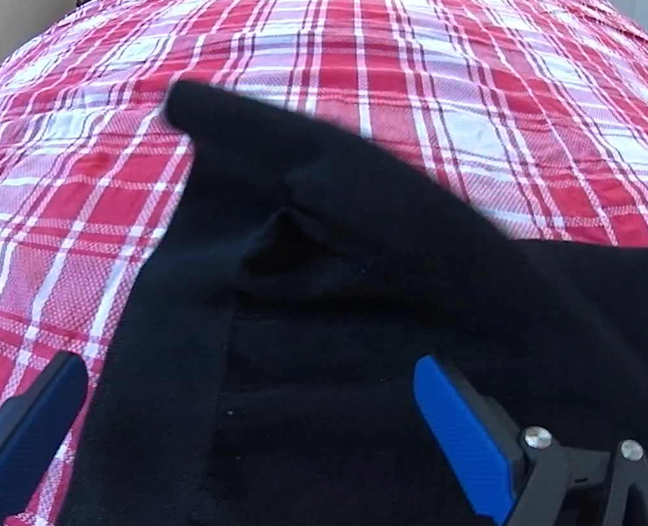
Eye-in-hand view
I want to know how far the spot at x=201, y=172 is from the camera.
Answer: It's about 20.3cm away.
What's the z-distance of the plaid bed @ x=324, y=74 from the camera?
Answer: The depth is 30.9cm.
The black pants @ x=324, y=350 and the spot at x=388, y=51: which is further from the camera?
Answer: The spot at x=388, y=51 is the more distant one.
